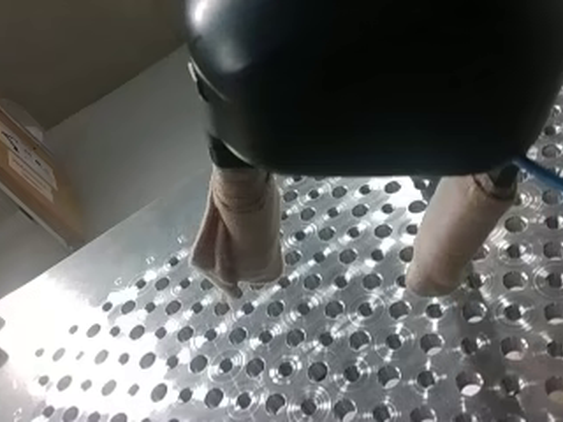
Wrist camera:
Which one is farther, camera-wise: the spot at pixel (307,269) or the spot at pixel (39,150)?
spot at pixel (39,150)
The spot at pixel (141,196): how much farther than the spot at pixel (27,245)? Give it in inches. Roughly is fine.
9
Determine whether the spot at pixel (292,194) is positioned farther from the camera than the spot at pixel (175,398). Reply YES or NO.
YES
Give me the depth of the spot at pixel (375,350). Give it in inches. Roughly is fine.
8
